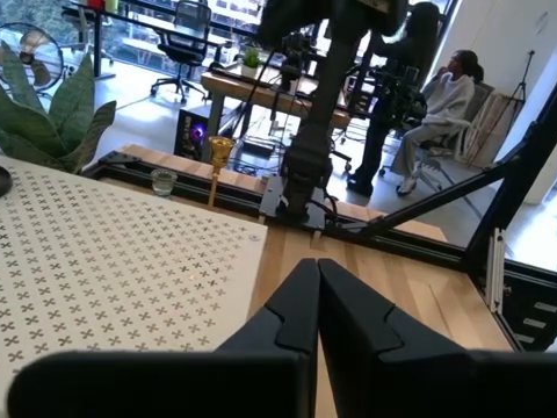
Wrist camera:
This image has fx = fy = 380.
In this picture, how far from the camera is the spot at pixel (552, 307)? about 73.8 cm
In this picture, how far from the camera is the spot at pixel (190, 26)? about 412.9 cm
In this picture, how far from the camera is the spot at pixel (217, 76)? about 193.9 cm
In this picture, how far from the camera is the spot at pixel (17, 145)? about 38.2 cm
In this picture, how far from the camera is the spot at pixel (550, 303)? about 73.6 cm
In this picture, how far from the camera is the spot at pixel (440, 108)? about 346.3 cm
